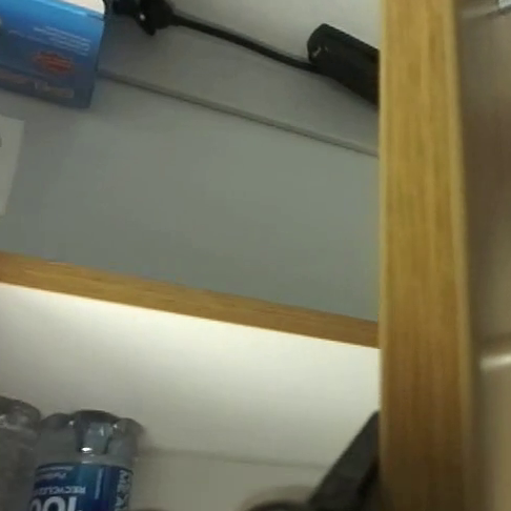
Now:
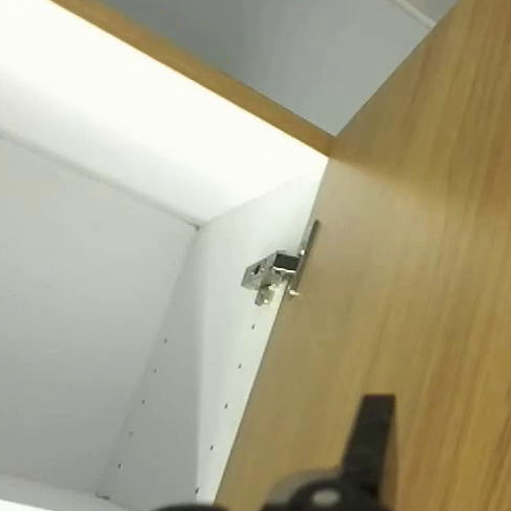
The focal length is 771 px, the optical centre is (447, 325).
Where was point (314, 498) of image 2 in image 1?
on the gripper
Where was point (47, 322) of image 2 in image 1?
out of view
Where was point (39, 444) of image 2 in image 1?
out of view
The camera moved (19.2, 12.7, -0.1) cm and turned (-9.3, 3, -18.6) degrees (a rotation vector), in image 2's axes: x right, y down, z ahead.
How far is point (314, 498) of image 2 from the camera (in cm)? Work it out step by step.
In image 1: it moves with the camera, so can't triangulate
Depth: about 11.5 cm
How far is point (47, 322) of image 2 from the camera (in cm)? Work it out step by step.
In image 1: out of view, so can't triangulate
Depth: about 75.2 cm
